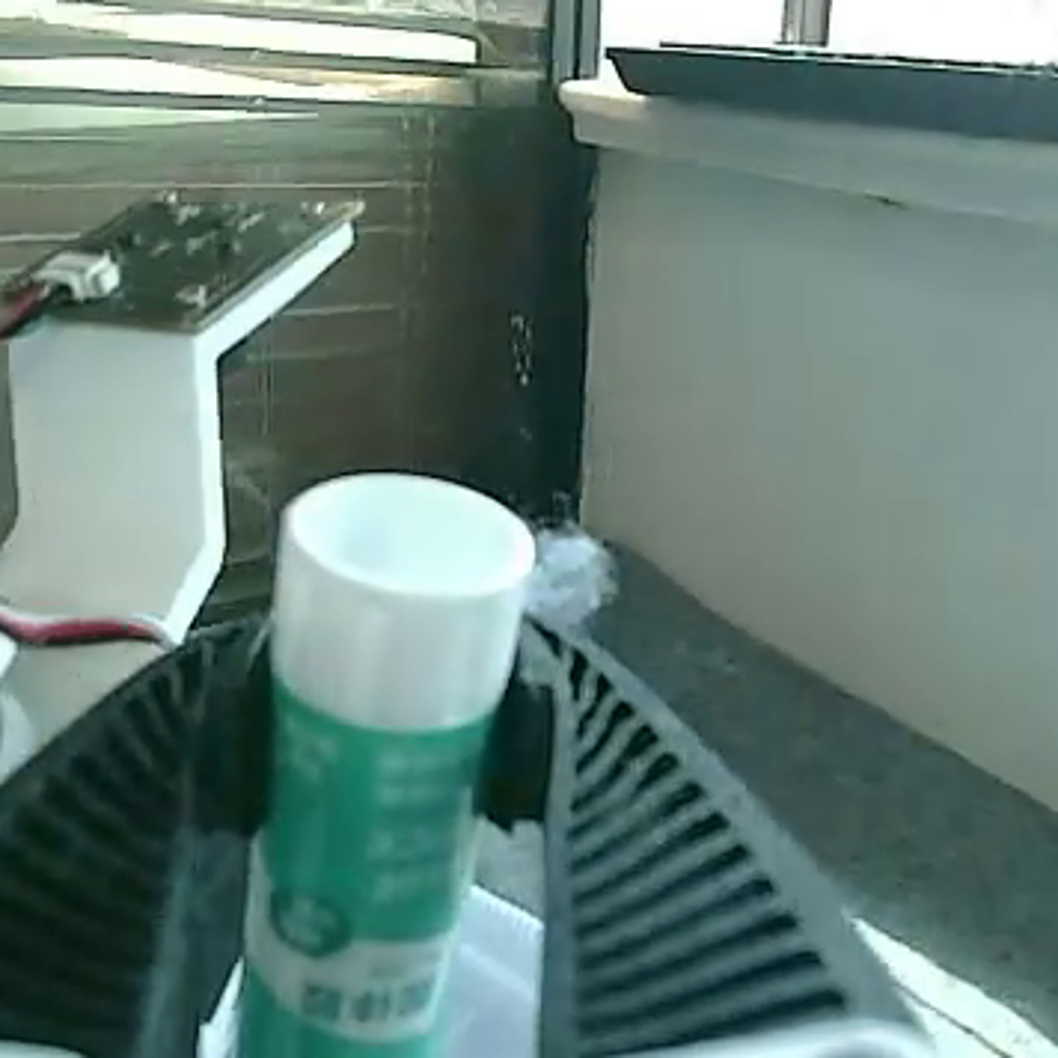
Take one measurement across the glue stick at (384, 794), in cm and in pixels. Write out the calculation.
Actual size ≈ 1.7 cm
Opposite edges: (271, 785), (478, 803)
Apparent size = √((478 - 271)² + (803 - 785)²) = 208 px
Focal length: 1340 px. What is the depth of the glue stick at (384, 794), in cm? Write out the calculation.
Distance = focal length · actual size / apparent size = 1340 · 1.7 / 208 = 11.0 cm
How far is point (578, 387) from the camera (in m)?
0.797
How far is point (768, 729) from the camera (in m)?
0.613
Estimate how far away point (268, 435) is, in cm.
74.2
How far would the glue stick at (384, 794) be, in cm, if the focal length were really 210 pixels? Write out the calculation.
Distance = focal length · actual size / apparent size = 210 · 1.7 / 208 = 1.7 cm
